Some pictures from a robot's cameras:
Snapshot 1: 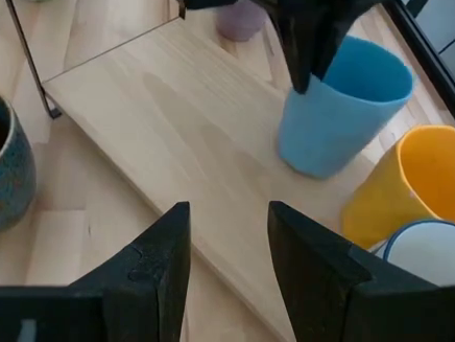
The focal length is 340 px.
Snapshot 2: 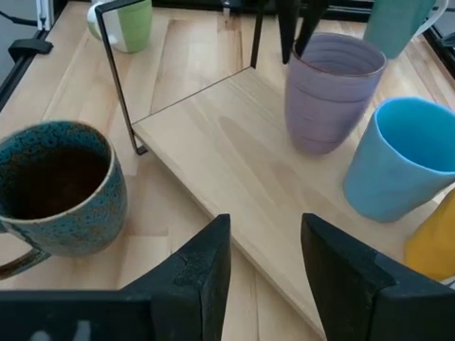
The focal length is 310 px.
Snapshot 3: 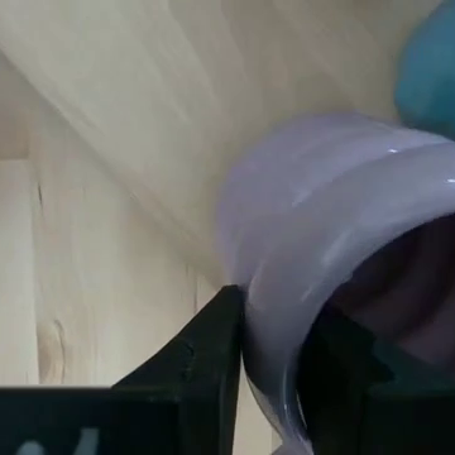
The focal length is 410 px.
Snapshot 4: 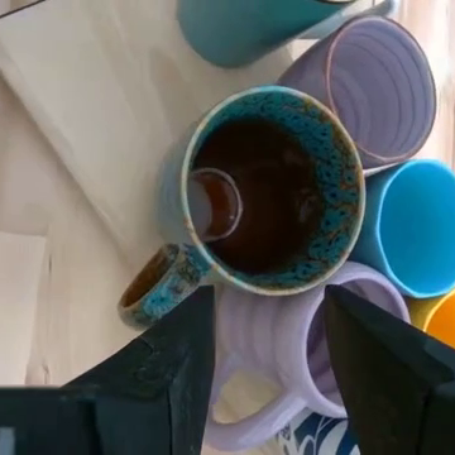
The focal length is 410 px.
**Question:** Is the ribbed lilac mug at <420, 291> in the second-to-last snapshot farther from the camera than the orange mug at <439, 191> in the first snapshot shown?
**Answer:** No

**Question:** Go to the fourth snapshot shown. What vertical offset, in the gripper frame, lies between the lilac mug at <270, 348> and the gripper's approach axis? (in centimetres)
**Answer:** down: 8.5

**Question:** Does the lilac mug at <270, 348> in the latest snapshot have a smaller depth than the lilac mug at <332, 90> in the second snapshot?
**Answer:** Yes

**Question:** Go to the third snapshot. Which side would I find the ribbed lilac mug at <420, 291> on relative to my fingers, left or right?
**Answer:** right

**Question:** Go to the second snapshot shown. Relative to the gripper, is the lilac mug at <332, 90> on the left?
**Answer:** No

